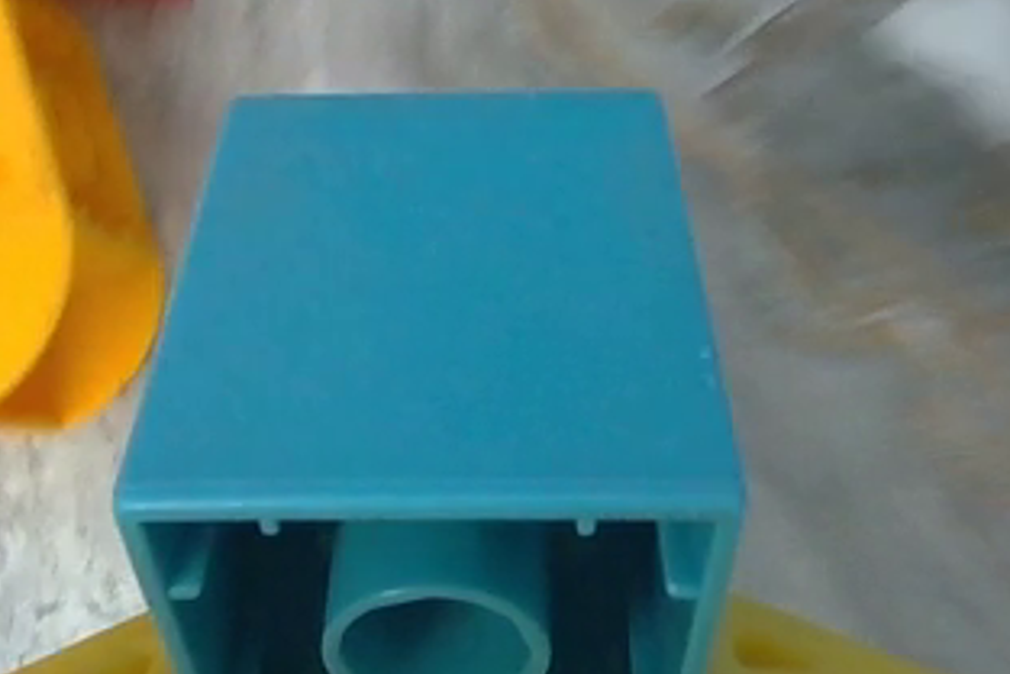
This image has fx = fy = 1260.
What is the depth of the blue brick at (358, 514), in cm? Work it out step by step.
Real size: about 3.1 cm
Edges: (117, 514), (740, 514)
Size in the image = 740 - 117 = 623 px
Distance from the camera = focal length * real size / size in the image = 1260 * 3.1 / 623 = 6.3 cm
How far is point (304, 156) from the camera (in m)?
0.09
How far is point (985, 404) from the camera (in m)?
0.15
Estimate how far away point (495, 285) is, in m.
0.07
